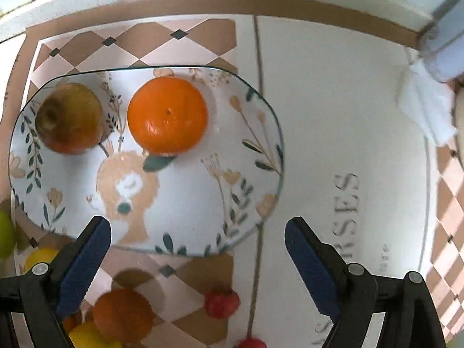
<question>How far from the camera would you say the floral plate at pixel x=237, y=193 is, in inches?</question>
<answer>I'd estimate 7.7 inches.</answer>
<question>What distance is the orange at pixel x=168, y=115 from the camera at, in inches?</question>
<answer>6.4 inches, roughly.</answer>
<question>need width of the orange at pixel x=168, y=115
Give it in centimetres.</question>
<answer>The orange at pixel x=168, y=115: about 6.0 centimetres.</answer>
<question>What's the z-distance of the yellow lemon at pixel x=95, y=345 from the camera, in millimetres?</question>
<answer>Roughly 155 millimetres.</answer>
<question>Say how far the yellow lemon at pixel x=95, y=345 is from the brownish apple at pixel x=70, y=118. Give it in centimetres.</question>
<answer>About 21.0 centimetres, straight-line.</answer>
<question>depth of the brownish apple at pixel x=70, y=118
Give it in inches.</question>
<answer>I'd estimate 6.6 inches.</answer>
